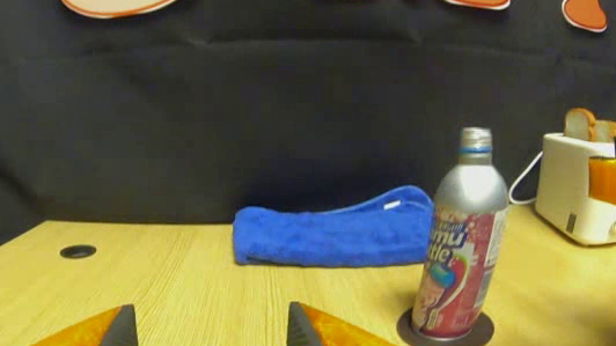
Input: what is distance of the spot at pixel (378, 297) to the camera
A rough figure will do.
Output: 0.39 metres
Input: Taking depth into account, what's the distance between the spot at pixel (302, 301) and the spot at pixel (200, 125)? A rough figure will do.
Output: 0.37 metres
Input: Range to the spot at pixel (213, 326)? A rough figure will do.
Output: 0.32 metres
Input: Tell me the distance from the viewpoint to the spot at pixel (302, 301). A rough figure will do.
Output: 0.38 metres
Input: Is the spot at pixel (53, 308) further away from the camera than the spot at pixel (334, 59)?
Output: no
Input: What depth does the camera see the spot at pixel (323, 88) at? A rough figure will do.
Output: 0.58 metres
